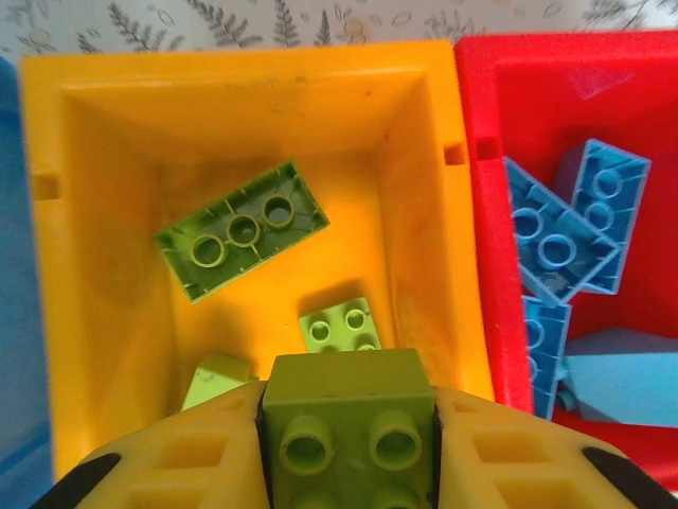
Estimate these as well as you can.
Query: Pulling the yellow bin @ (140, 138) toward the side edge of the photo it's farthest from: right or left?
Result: right
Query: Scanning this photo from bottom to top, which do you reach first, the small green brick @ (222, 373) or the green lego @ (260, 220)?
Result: the small green brick
